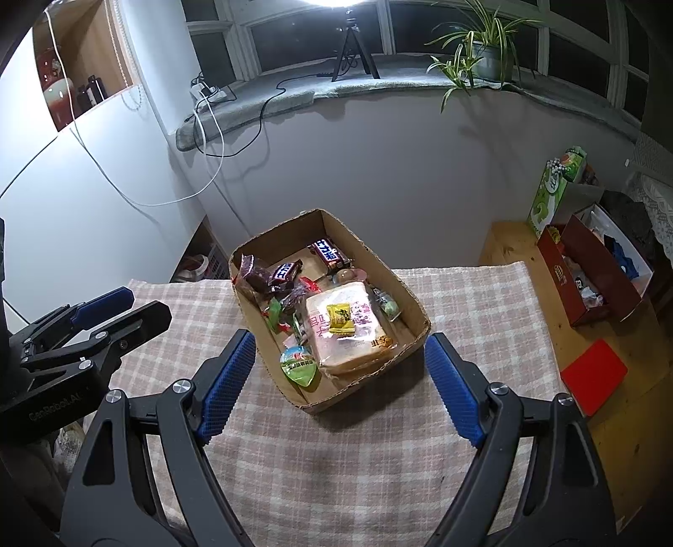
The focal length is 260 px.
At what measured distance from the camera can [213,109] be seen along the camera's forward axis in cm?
58.5

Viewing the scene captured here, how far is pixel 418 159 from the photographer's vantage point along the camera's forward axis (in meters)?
0.617

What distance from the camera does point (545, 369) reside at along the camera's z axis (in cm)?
23.4

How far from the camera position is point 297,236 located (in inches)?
16.48

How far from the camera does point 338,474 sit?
21.4 centimetres

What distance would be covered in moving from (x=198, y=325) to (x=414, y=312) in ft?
1.072

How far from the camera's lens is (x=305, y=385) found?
0.268 metres

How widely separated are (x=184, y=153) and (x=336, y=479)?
84.4cm

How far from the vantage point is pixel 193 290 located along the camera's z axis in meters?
0.416

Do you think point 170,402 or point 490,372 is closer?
point 170,402

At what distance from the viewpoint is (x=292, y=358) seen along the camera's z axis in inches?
11.28

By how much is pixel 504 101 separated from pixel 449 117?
16.2 cm

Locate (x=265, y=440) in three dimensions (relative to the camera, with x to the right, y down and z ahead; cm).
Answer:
(-8.7, 20.9, 25.0)

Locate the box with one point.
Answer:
(417,337)

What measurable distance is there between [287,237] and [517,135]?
2.124 feet

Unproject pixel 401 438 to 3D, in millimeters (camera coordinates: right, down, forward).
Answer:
(70, 189, 233)

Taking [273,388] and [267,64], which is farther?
[267,64]

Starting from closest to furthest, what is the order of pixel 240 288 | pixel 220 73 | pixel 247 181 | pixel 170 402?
pixel 170 402 → pixel 240 288 → pixel 247 181 → pixel 220 73
